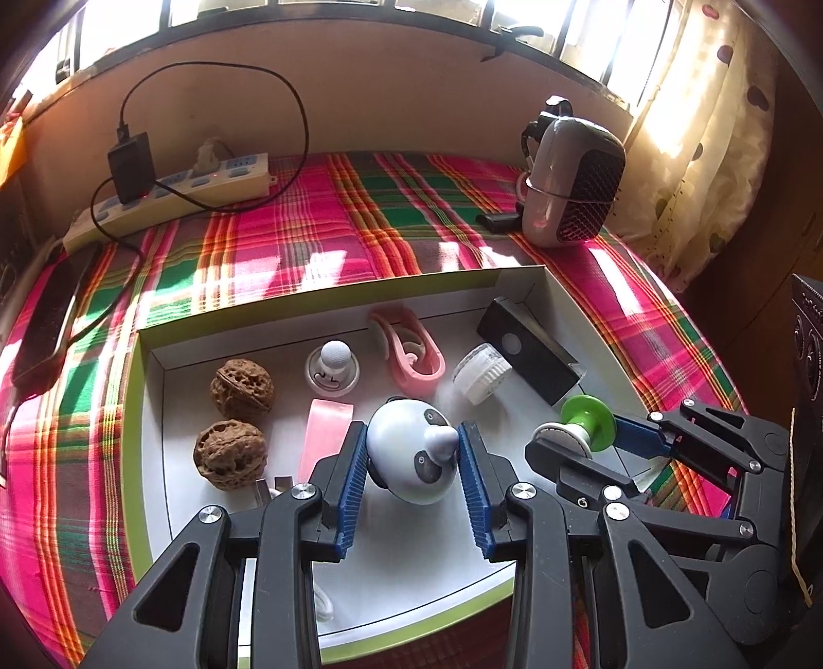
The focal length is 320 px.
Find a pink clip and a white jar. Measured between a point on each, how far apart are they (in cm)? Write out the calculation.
Pink clip: pixel (408, 350), depth ≈ 15.6 cm
White jar: pixel (480, 368), depth ≈ 14.4 cm
Offset in the image plane ≈ 3.4 cm
Depth offset = 15.6 − 14.4 = 1.2 cm
Distance = √(offset in the image plane² + depth offset²) = √(3.4² + 1.2²) = 3.6 cm
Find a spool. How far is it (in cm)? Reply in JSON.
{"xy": [581, 426], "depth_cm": 12.7}
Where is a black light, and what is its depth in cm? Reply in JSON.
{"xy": [527, 350], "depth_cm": 16.5}
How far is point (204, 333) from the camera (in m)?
0.131
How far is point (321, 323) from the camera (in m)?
0.159
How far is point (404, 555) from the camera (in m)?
0.111
